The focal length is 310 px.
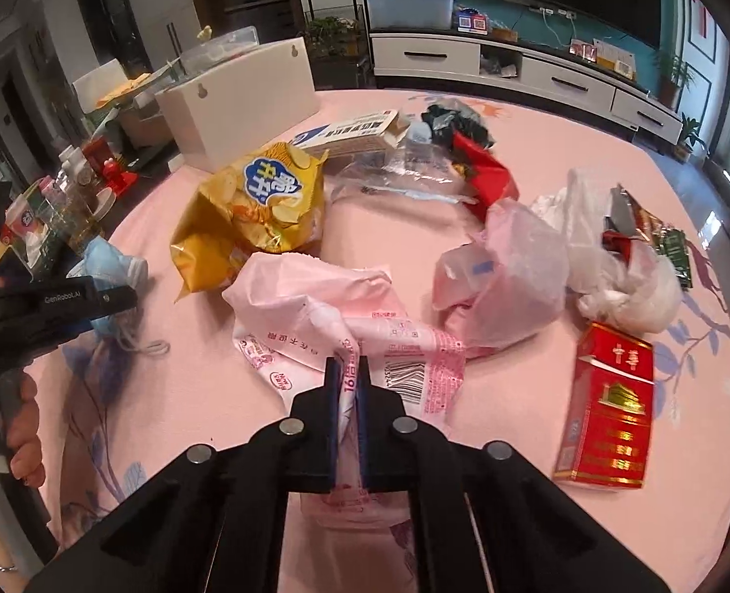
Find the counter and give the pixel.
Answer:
[501, 405]

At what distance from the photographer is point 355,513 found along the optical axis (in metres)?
0.088

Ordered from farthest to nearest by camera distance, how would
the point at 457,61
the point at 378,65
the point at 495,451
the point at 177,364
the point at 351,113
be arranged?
the point at 378,65 > the point at 457,61 > the point at 351,113 > the point at 177,364 > the point at 495,451

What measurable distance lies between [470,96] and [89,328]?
1.908 m

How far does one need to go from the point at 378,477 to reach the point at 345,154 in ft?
0.781

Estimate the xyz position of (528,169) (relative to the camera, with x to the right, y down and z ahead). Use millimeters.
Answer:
(171, -129, 263)

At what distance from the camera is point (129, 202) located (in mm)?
310

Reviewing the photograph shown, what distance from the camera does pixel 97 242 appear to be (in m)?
0.175

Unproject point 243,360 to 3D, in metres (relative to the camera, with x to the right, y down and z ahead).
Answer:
(-0.074, 0.040, 0.174)

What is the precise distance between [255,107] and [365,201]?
19.9cm

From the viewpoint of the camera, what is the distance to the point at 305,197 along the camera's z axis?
181mm

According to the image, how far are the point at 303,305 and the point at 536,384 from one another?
135 millimetres

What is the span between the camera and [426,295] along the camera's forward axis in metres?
0.190

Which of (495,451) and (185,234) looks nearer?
(495,451)

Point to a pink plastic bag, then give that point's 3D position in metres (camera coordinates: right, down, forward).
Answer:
(353, 324), at (-0.004, 0.011, 0.117)

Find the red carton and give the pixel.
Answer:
(610, 404)

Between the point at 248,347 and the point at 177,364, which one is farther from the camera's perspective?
the point at 177,364

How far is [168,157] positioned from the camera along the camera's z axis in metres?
0.358

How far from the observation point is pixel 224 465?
65mm

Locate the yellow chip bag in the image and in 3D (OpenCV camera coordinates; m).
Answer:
(264, 201), at (-0.063, -0.060, 0.177)

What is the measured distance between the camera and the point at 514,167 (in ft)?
0.874
